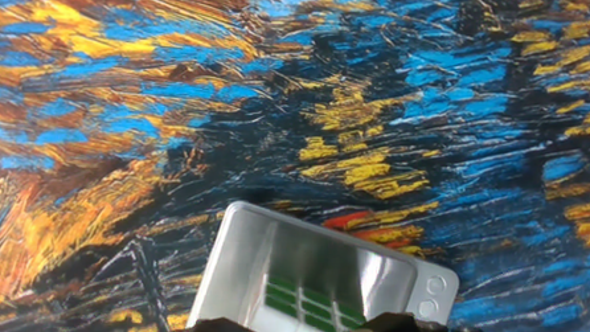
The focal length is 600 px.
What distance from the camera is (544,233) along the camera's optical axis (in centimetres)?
31.7

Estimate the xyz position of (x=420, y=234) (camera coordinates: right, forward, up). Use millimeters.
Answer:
(67, 317, -37)

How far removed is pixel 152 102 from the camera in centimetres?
31.0

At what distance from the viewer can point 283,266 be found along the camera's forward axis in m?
0.30

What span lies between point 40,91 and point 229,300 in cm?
14.3

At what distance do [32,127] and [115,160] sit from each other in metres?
0.04

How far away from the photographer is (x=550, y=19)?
310 millimetres

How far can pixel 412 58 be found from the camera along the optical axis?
1.019 ft

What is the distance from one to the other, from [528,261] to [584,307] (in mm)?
41

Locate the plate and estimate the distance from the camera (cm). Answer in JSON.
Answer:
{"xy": [242, 254], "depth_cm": 30.5}

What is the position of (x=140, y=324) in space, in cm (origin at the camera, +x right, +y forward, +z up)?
(-8.0, 31.7, -8.3)

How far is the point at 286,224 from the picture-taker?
30.4cm

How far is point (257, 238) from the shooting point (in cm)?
30.5

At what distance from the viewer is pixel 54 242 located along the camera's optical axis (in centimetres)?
31.1

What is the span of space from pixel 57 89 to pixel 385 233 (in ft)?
0.61
